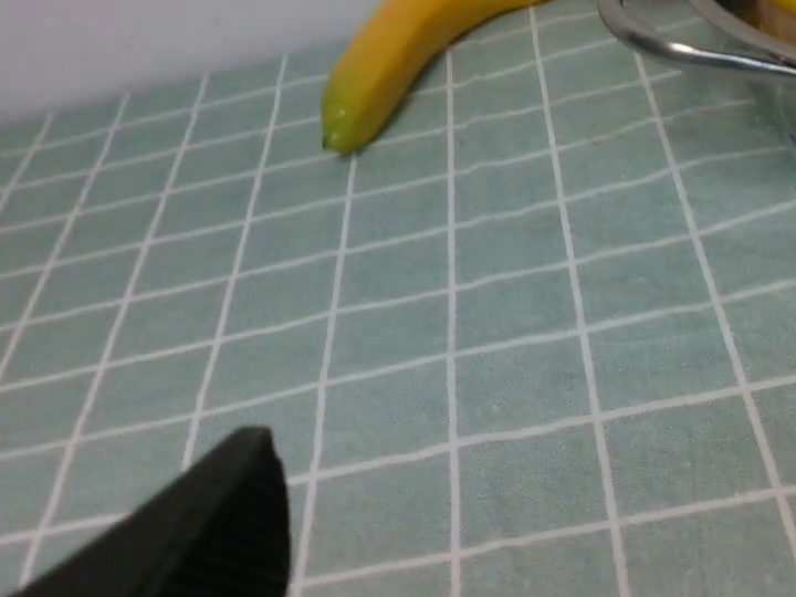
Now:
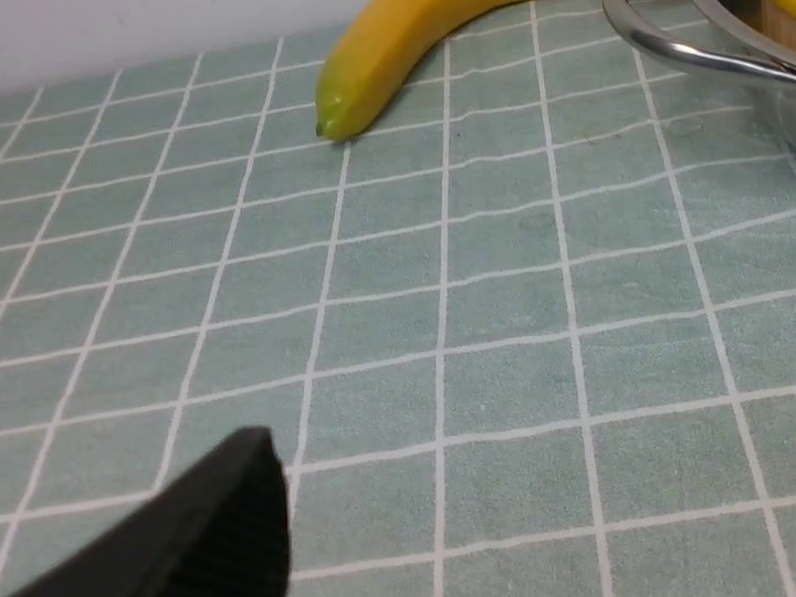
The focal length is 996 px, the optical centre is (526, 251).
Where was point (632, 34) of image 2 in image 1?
[629, 36]
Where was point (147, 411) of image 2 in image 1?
[164, 425]
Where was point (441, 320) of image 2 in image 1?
[451, 323]
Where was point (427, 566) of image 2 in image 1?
[444, 566]
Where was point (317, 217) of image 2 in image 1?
[326, 228]
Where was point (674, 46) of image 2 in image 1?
[671, 46]
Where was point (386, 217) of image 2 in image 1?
[393, 225]
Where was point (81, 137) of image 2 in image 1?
[91, 161]
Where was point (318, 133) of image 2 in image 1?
[324, 146]
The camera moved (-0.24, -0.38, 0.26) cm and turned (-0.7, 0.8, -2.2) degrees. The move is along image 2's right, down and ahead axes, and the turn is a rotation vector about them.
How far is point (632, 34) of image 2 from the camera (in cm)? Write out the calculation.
In image 1: (629, 36)
Lens distortion: small
With the camera's turn undone = (629, 36) rotated by (0.7, -0.8, 2.2) degrees = (624, 27)
Parallax in x = 624 − 632 = -8 px, too small to triangulate
Depth ≈ 32.8 cm
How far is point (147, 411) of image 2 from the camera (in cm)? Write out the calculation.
In image 1: (164, 425)
Lens distortion: small
With the camera's turn undone = (164, 425) rotated by (0.7, -0.8, 2.2) degrees = (143, 399)
Parallax in y = 399 − 411 = -12 px
Pixels from centre = 399 − 251 = 148 px
Depth = (focal length × move down − pixels from centre × move ahead) ÷ parallax = (996 × (-0.38) − 148 × 0.26) ÷ (-12) = (-378.48 − 38.48) ÷ (-12) = -416.96 ÷ (-12) = 34.7 cm
